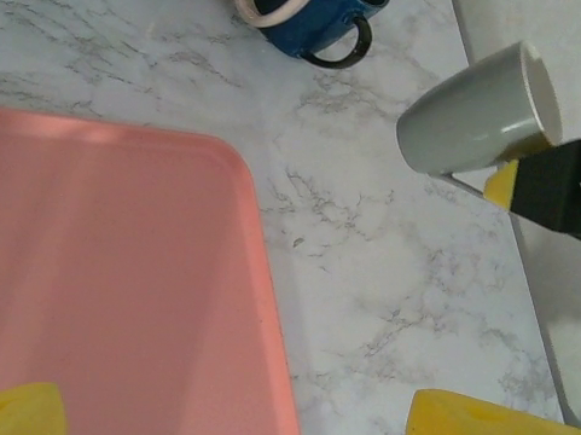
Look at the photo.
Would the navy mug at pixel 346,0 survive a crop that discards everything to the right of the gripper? no
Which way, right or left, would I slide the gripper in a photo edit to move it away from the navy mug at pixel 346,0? left
